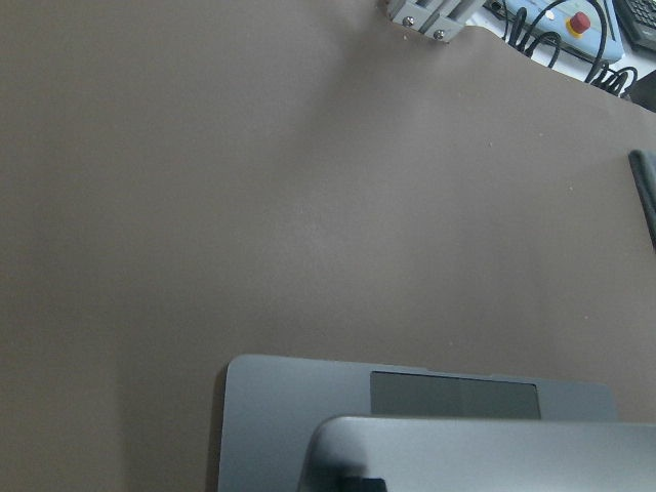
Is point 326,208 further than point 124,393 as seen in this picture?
Yes

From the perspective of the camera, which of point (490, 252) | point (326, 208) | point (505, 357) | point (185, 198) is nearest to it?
point (185, 198)

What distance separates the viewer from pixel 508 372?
341 millimetres

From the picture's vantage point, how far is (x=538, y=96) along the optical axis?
1.545ft

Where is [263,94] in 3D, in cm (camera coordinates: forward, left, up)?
(32.0, 4.3, 10.3)

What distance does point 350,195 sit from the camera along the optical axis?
1.071 feet

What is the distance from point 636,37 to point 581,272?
2.066 feet

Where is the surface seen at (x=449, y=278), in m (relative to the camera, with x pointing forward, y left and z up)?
(0.344, -0.087, -0.021)

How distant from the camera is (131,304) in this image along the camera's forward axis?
9.49 inches

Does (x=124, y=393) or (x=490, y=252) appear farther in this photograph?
(x=490, y=252)

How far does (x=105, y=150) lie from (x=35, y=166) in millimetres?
35

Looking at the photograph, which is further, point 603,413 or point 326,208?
point 603,413

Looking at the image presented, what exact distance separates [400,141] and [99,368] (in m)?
0.254

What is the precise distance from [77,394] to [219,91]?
0.193m

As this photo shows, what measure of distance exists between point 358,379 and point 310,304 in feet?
0.170

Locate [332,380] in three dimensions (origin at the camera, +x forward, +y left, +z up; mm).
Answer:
(268, -2, -74)

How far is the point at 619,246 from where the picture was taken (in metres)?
0.456

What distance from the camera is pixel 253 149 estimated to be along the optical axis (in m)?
0.303

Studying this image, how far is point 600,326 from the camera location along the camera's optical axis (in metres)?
0.405

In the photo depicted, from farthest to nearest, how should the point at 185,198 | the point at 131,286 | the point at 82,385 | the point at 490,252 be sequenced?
the point at 490,252
the point at 185,198
the point at 131,286
the point at 82,385

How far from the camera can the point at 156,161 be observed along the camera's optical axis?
27.1 cm

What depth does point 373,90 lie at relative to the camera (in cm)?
36.8
